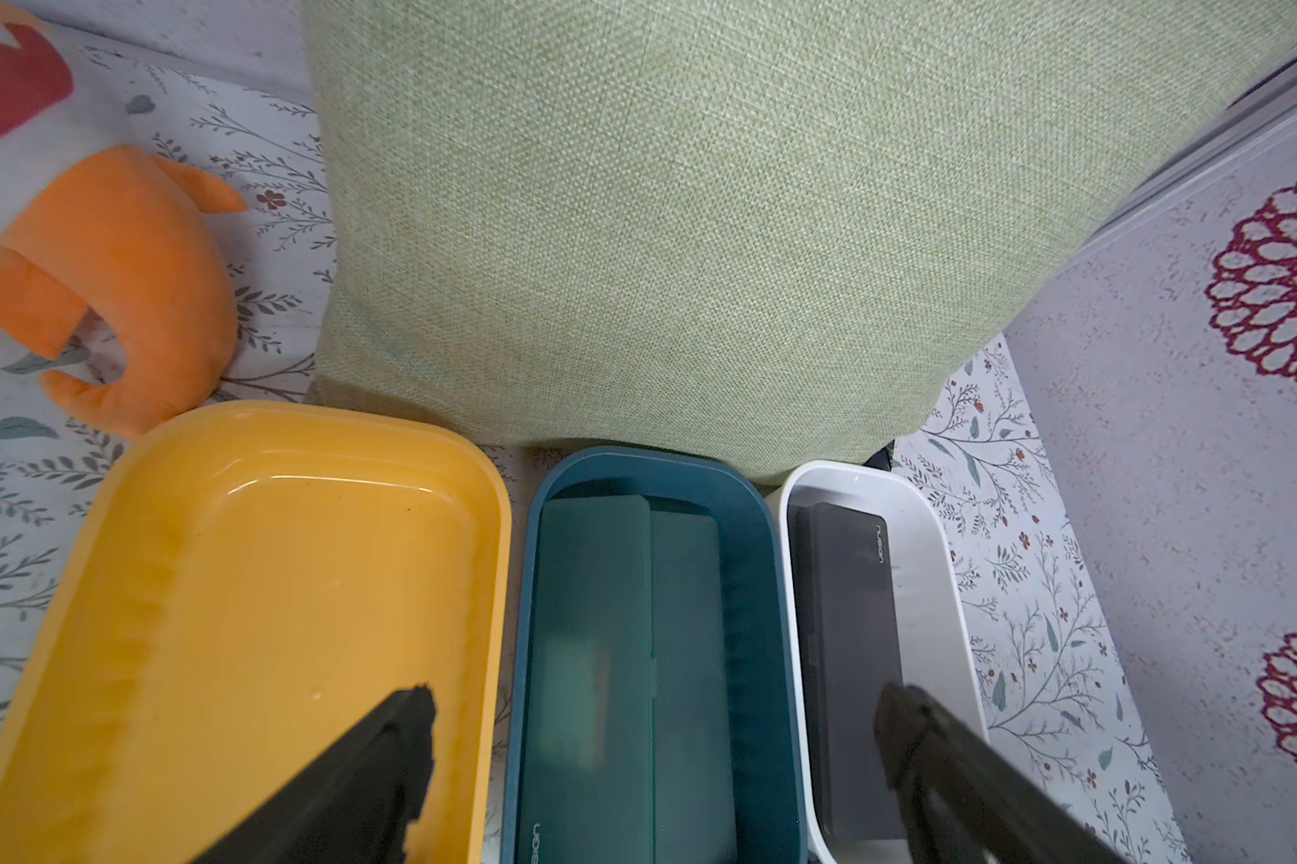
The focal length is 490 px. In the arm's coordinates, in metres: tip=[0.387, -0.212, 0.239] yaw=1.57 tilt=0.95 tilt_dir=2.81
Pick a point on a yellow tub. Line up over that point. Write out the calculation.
Yellow tub: at (229, 610)
Going straight down, the gripper lands at: (525, 684)
Error right in the picture ≈ -0.138 m
Error up in the picture ≈ 0.033 m
Picture right, in the arm's axes = (cos(yaw), sin(yaw)) = (cos(1.57), sin(1.57)) = (0.001, 1.000)
Picture up, in the arm's axes = (-sin(yaw), cos(yaw)) = (-1.000, 0.001)
Move = error right * picture right + error up * picture up = -0.138 * (0.001, 1.000) + 0.033 * (-1.000, 0.001) = (-0.033, -0.138) m
New position = tip + move = (0.387, -0.212) + (-0.033, -0.138) = (0.354, -0.350) m
Distance to move = sqrt((-0.033)^2 + (-0.138)^2) = 0.142 m
Lined up before moving (within 0.02 m)? 0.142 >= 0.02, so no
